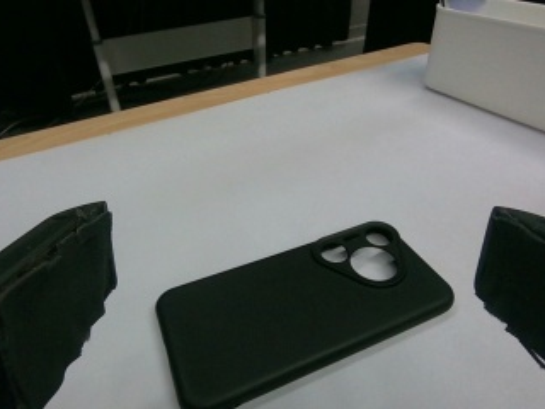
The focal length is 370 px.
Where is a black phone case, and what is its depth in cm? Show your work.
Location: (302, 311)
Opposite edges: (169, 359), (433, 270)
Span in pixels = √((433 - 169)² + (359 - 270)²) = 279 px
Physical span ≈ 16.2 cm
Distance = focal length · physical span / span in pixels = 370 · 16.2 / 279 = 21.5 cm
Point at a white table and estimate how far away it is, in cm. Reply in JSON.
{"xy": [258, 179], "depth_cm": 32.4}
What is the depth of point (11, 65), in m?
1.509
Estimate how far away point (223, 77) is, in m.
2.182
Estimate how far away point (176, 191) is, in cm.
31.3
